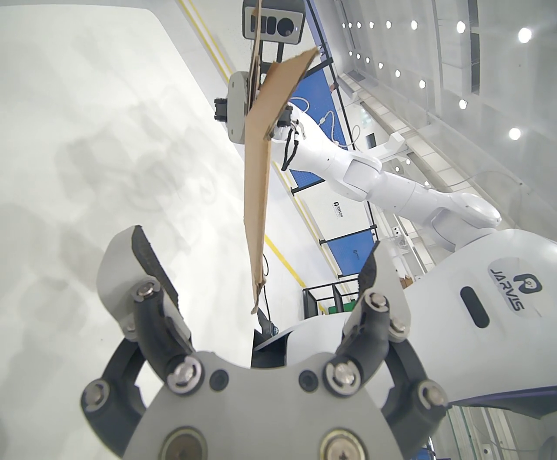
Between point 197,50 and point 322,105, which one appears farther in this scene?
point 322,105

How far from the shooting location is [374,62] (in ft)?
17.369

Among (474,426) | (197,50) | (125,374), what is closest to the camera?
(125,374)

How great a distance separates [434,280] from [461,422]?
18.723 ft

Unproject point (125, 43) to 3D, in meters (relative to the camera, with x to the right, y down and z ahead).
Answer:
(-0.241, -0.326, 0.329)

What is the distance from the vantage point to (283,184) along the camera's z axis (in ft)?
10.682

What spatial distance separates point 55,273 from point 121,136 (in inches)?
7.91

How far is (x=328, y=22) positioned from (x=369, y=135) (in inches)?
122.08

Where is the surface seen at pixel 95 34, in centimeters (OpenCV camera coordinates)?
(-25.4, -29.6, 27.4)

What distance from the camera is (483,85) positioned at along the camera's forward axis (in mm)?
2959

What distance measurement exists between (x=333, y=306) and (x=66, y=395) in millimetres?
3077

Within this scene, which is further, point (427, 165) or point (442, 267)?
point (427, 165)

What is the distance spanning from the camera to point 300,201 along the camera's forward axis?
368.8cm

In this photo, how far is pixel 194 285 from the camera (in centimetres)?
33.3

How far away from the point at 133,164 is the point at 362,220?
12.818 feet

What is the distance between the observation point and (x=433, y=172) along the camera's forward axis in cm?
438.9

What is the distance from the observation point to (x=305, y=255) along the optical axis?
3096 millimetres

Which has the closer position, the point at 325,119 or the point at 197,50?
the point at 197,50

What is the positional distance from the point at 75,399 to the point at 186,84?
0.588 metres

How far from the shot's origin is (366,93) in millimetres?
5717

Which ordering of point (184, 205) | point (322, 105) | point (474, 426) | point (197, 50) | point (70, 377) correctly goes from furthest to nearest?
point (474, 426)
point (322, 105)
point (197, 50)
point (184, 205)
point (70, 377)

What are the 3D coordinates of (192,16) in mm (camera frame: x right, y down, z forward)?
(-784, -2312, 2050)

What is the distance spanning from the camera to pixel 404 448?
5.0cm
